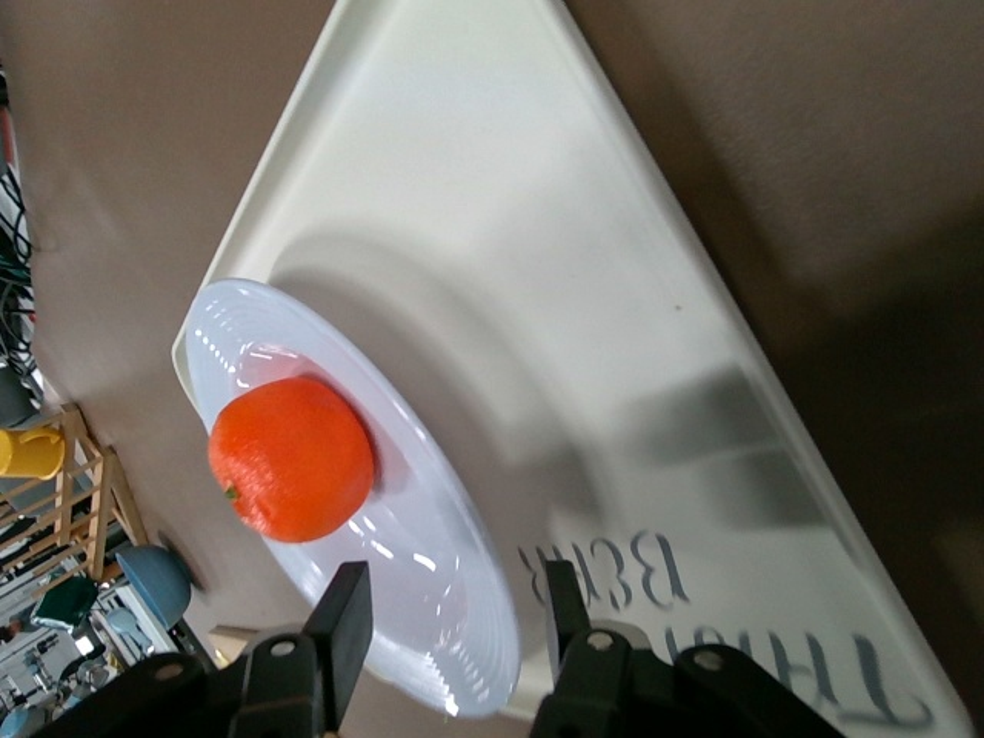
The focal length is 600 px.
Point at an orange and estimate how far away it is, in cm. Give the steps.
Position in the image: (292, 465)
Edge pixels: (252, 390), (335, 528)
Span in pixels = sqrt((335 - 252)**2 + (528 - 390)**2) = 161 px
Actual span ~ 7.0 cm
Depth = focal length * actual span / span in pixels = 600 * 7.0 / 161 = 26.1 cm
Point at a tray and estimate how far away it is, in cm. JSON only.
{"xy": [458, 199], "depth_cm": 18.1}
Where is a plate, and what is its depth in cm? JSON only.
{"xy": [446, 638], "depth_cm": 28.6}
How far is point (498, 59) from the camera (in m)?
0.15
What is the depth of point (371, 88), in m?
0.18
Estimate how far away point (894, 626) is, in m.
0.14
